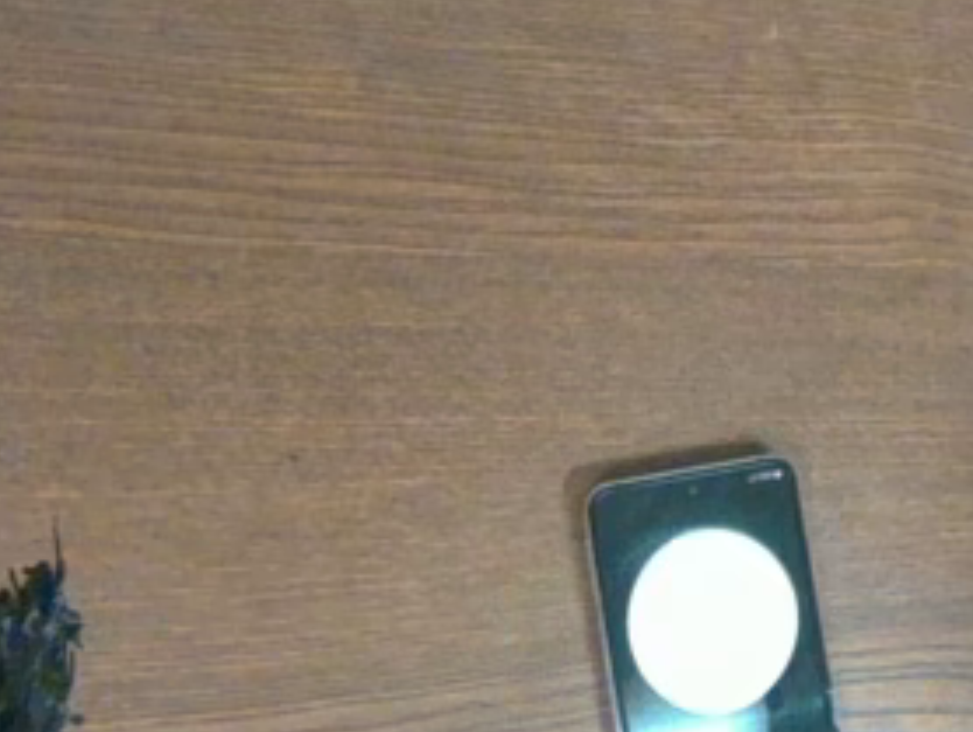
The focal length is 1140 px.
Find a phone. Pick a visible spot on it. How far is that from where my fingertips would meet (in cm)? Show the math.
Where the fingertips would meet: pixel (606, 677), depth ≈ 9.5 cm
Phone: pixel (712, 642), depth ≈ 36.4 cm
Forward = object depth - fingertip depth = 36.4 - 9.5 = 26.9 cm
Right of the fingertips ≈ 3.1 cm
Down from the fingertips ≈ 8.4 cm
Distance = sqrt(forward^2 + right^2 + down^2) = sqrt(26.9^2 + 3.1^2 + 8.4^2) = 28.4 cm
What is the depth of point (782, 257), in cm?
39.8
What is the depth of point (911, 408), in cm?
40.0
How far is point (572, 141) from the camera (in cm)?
38.6
